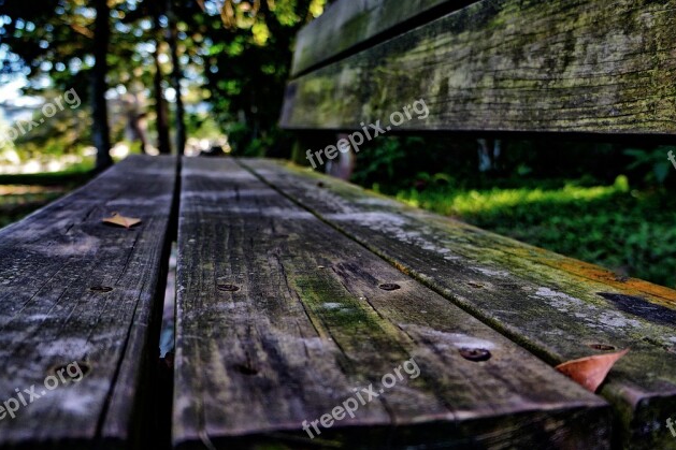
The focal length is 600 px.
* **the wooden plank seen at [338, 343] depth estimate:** 9.7 inches
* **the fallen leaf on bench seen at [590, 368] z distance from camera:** 9.2 inches
